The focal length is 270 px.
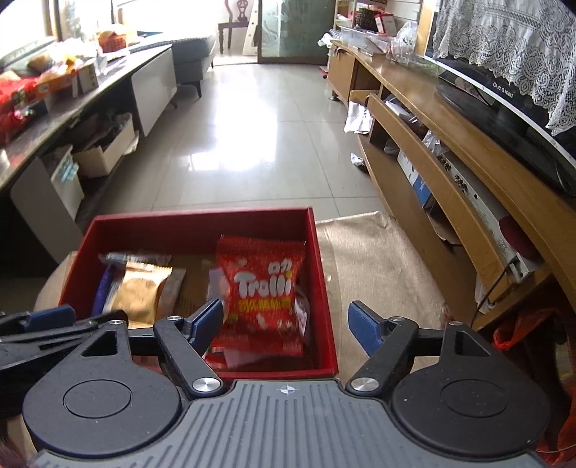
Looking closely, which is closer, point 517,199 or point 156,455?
point 156,455

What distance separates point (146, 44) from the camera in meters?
1.055

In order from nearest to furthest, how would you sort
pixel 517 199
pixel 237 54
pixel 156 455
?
pixel 156 455 → pixel 517 199 → pixel 237 54

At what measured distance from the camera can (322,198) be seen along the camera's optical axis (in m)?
0.829

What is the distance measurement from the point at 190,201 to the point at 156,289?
0.632 meters

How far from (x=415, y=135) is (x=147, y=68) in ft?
3.288

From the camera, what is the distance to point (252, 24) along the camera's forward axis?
2.085 meters

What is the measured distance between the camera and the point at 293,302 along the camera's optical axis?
0.219m

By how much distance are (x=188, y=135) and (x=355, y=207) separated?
801 millimetres

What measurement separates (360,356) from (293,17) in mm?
2696

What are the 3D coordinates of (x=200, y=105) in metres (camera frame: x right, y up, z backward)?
(-0.499, 0.783, -1.323)

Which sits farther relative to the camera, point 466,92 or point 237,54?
point 237,54

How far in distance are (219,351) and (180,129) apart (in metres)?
1.196

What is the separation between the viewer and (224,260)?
22.7 cm

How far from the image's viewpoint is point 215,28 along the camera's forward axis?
220.2 cm

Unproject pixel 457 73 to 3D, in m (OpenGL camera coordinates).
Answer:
(0.485, 0.487, -0.539)

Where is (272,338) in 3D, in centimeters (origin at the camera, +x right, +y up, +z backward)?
(-1.3, -7.7, -20.9)

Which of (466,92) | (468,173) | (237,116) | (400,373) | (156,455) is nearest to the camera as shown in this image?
(156,455)

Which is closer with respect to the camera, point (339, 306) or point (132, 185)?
point (339, 306)

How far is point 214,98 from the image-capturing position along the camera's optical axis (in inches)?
55.11

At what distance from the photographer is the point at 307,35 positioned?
1.980m

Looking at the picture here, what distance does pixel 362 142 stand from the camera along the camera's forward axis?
84.5 centimetres

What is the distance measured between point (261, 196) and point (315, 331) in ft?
2.087
